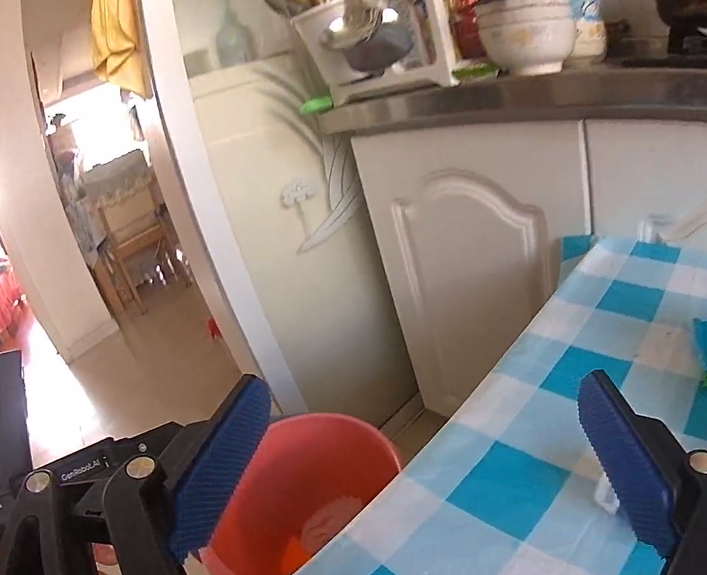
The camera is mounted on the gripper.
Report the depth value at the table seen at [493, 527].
Roughly 19.7 centimeters.
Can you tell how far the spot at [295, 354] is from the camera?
Estimated at 80.4 centimeters.
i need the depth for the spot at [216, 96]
Close to 61.0 centimeters.
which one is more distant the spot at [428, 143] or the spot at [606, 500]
My answer is the spot at [428, 143].
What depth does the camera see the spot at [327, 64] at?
Its depth is about 56.2 centimeters.
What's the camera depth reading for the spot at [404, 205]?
The depth is 66.6 centimeters.
